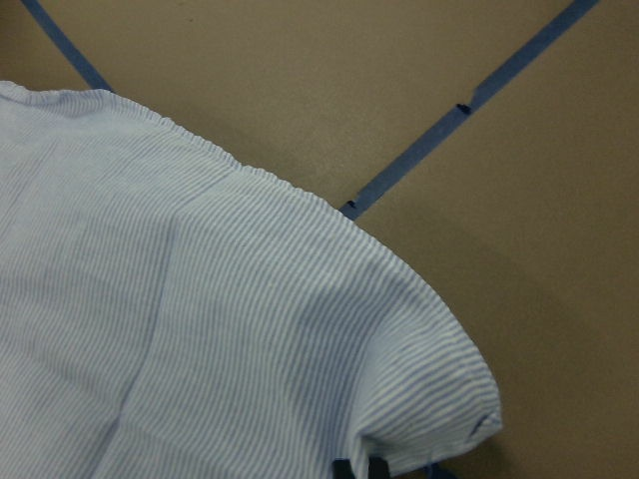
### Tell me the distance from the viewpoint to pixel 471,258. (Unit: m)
About 0.196 m from the camera.

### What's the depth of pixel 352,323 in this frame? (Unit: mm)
Roughly 167 mm.

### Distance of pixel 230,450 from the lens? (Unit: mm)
Approximately 167 mm.

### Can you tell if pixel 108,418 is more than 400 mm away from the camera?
No

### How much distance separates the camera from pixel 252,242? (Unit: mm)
Its depth is about 182 mm.

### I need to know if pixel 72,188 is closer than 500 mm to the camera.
Yes

